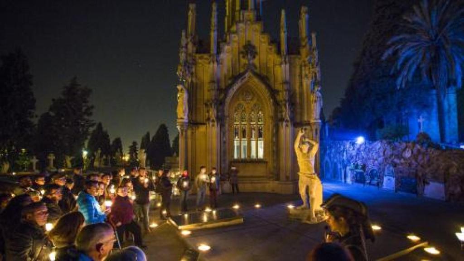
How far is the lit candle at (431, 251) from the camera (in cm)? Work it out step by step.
Endpoints: (423, 249), (439, 251)
True span ≈ 39.6 cm
Apparent span = √((439 − 423)² + (251 − 249)²) = 16 px
Focal length ≈ 280 px
Distance = focal length × true span / apparent span = 280 × 39.6 / 16 = 693.0 cm
